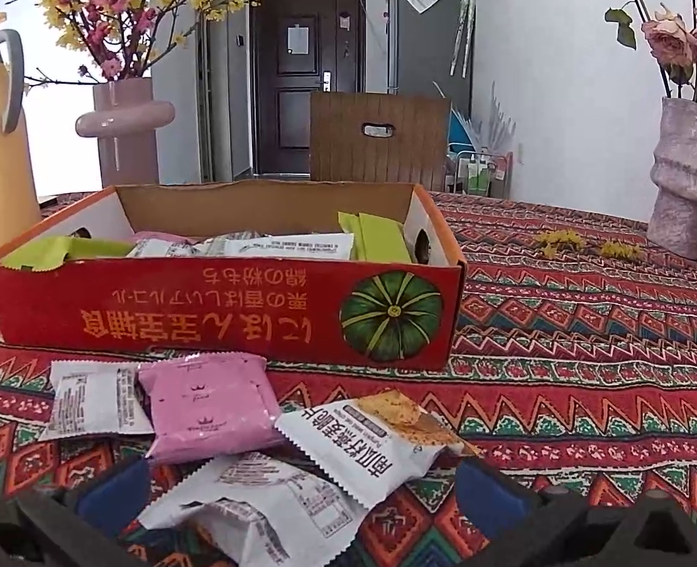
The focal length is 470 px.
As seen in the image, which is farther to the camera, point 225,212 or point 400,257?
point 225,212

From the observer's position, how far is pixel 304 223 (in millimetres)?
475

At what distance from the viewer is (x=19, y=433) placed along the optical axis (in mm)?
202

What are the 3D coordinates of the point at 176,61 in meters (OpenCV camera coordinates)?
(-1.153, -1.607, 2.893)

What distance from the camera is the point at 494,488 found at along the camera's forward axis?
0.10 m

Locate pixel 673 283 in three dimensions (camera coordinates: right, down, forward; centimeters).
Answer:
(39.9, -1.6, 47.4)

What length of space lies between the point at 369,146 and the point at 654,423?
1148 millimetres

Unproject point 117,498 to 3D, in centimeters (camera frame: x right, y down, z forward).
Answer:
(-5.5, 5.1, 9.4)

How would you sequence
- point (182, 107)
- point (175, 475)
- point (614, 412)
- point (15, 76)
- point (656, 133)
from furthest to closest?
point (182, 107) → point (656, 133) → point (15, 76) → point (614, 412) → point (175, 475)

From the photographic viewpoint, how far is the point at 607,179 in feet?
3.74

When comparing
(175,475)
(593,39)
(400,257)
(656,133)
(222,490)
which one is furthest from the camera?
(593,39)

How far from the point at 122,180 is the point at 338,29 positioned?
14.565 ft

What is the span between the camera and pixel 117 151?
1.948 ft

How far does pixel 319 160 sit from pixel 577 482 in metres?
1.21

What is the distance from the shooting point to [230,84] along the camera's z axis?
3.80 metres

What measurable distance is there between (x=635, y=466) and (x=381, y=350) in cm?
16.5

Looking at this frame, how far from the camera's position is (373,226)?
350 millimetres

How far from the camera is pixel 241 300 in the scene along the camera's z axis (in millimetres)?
263

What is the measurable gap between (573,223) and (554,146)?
101.6 cm

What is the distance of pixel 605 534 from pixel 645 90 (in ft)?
3.92

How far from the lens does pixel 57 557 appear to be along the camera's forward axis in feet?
0.18

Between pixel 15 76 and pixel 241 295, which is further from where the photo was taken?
pixel 15 76

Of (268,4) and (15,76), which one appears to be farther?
(268,4)
